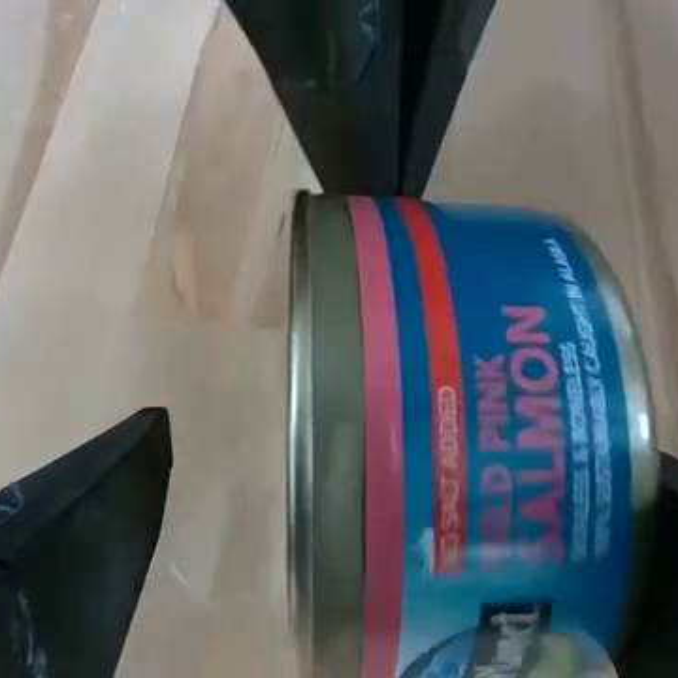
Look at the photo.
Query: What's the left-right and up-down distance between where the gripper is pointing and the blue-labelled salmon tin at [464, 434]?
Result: 0.8 centimeters right, 2.0 centimeters up
